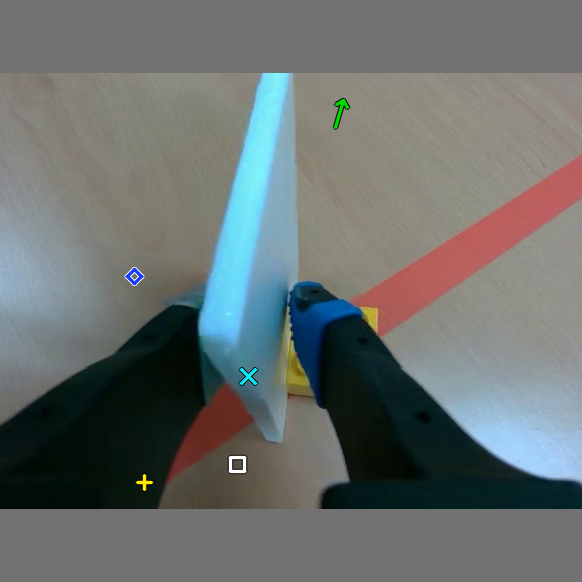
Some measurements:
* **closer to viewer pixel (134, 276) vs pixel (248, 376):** pixel (248, 376)
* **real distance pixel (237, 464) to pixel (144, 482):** 0.069 m
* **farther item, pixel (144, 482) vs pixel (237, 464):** pixel (237, 464)
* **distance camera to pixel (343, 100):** 0.228 m
